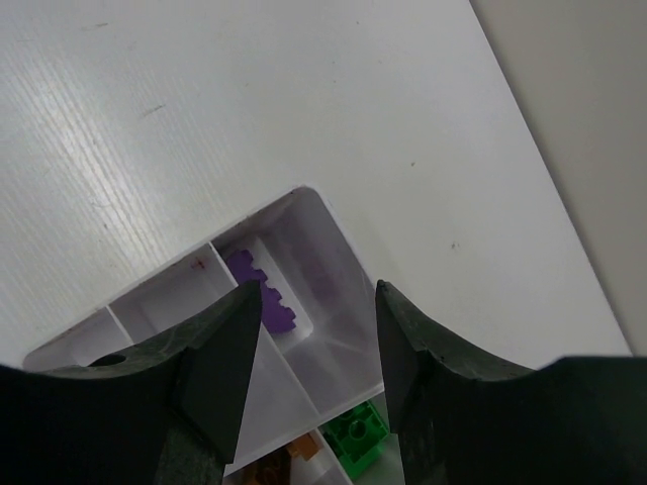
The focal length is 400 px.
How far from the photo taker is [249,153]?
0.293m

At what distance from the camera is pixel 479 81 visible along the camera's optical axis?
380 mm

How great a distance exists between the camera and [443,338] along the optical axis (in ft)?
0.297

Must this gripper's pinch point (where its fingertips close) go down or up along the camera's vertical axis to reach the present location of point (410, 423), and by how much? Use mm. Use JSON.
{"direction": "down", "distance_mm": 20}

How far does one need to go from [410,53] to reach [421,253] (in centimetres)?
17.9

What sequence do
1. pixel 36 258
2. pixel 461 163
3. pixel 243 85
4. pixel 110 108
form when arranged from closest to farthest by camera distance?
pixel 36 258 → pixel 110 108 → pixel 243 85 → pixel 461 163

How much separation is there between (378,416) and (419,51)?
30.7cm

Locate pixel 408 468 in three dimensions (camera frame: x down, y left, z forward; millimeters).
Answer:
(50, -17, 86)

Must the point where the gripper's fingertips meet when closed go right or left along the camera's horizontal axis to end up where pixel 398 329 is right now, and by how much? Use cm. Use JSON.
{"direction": "right", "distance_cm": 2.2}

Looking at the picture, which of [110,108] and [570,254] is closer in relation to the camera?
[110,108]

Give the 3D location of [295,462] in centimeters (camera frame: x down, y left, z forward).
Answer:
(16.0, 2.7, 28.4)

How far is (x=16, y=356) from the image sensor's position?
0.232m

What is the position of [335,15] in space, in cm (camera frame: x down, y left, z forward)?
(-18.7, -0.2, 32.9)

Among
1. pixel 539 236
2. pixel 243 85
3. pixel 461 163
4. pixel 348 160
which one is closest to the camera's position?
pixel 243 85

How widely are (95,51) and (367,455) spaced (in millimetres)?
323

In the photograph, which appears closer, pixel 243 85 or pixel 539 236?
pixel 243 85

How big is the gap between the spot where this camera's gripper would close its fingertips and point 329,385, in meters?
0.071

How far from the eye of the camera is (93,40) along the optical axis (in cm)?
26.1

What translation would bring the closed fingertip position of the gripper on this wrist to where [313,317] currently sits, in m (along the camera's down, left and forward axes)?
(0.038, 0.008, 0.140)

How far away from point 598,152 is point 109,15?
41.0 cm

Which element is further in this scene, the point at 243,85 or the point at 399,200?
the point at 399,200

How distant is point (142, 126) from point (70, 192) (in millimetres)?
62

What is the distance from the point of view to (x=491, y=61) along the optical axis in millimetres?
387

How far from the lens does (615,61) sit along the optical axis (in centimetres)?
31.2

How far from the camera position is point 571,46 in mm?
333

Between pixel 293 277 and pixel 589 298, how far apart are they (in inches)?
12.75

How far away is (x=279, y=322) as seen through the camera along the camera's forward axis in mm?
279
